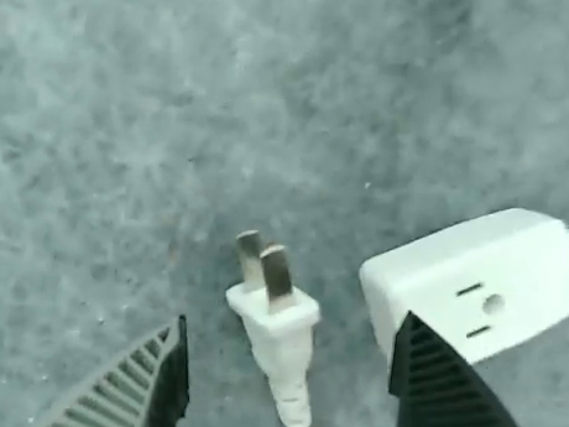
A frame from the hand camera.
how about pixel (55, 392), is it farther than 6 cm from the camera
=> yes
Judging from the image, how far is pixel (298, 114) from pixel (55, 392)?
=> 10.4 cm
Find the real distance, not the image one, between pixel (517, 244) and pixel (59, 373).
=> 12.8 cm
